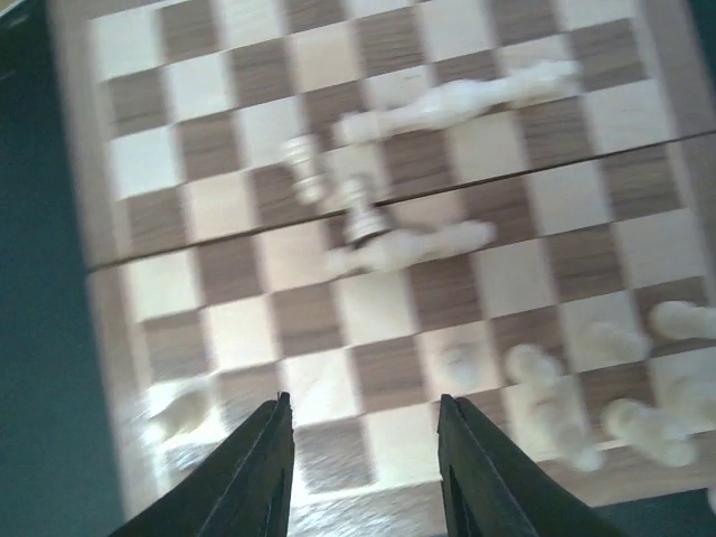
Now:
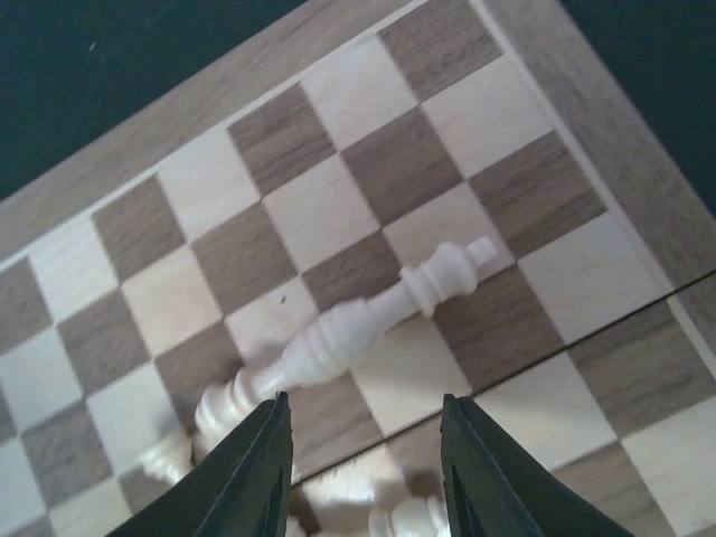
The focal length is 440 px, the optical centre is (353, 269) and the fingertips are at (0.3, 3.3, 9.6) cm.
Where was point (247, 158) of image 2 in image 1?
out of view
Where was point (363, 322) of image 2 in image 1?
[475, 96]
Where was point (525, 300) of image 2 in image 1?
[577, 120]
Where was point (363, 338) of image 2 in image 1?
[474, 105]
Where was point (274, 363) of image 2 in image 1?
[403, 106]
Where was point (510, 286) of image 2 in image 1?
[572, 109]
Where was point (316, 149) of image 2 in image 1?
out of view
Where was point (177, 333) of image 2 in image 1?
[325, 80]
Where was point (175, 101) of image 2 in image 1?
out of view
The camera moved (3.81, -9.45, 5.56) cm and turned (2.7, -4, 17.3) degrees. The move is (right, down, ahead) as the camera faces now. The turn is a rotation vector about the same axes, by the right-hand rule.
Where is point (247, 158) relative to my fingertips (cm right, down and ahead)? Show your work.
In image 1: out of view, so can't triangulate
Estimated depth ≈ 15.2 cm
Right of the camera = (x - centre x) * depth / focal length = (247 - 353) * 15.2 / 440 = -3.7 cm
Down from the camera = (y - centre y) * depth / focal length = (158 - 269) * 15.2 / 440 = -3.8 cm
Offset = (right, down, depth) - fingertips = (-3.7, -3.8, 15.2) - (0.3, 3.3, 9.6) = (-4.0, -7.1, 5.6) cm
Is that point where the fingertips would close? no
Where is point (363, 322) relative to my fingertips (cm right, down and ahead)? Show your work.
In image 1: (475, 96)
Lens distortion: small
Without the rotation = (475, 96) rotated by (-2.7, 4, -17.3) degrees = (451, 84)
Parallax in y = 84 - 322 = -238 px
Pixels from centre = 84 - 269 = -185 px
Depth = (focal length * move down - pixels from centre * move ahead) / parallax = (440 * (-9.45) - (-185) * 5.56) / (-238) = (-4158 - (-1028.6)) / (-238) = -3129.4 / (-238) = 13.1 cm
Right of the camera = (x - centre x) * depth / focal length = (363 - 353) * 13.1 / 440 = 0.3 cm
Down from the camera = (y - centre y) * depth / focal length = (322 - 269) * 13.1 / 440 = 1.6 cm
Offset = (right, down, depth) - fingertips = (0.3, 1.6, 13.1) - (0.3, 3.3, 9.6) = (0.0, -1.7, 3.5) cm
Is that point where the fingertips would close? no
